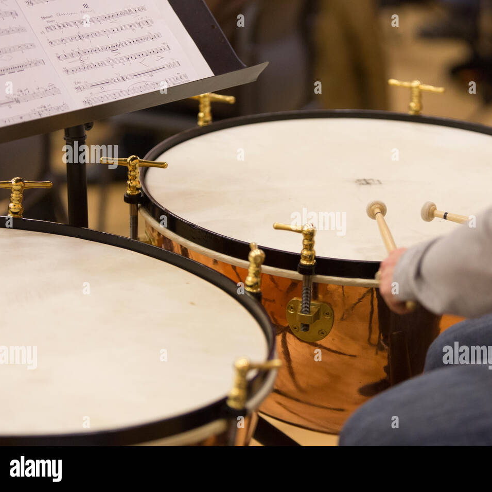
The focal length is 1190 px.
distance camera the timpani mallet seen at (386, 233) 5.7 ft
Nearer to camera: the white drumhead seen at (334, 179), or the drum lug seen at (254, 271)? The drum lug
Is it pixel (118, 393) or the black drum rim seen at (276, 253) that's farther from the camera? The black drum rim seen at (276, 253)
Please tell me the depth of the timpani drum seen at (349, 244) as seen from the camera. 6.0 ft
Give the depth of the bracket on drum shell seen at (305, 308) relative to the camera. 5.8 ft
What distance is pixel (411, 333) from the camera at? 5.9 ft
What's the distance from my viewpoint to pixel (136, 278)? 5.5 ft
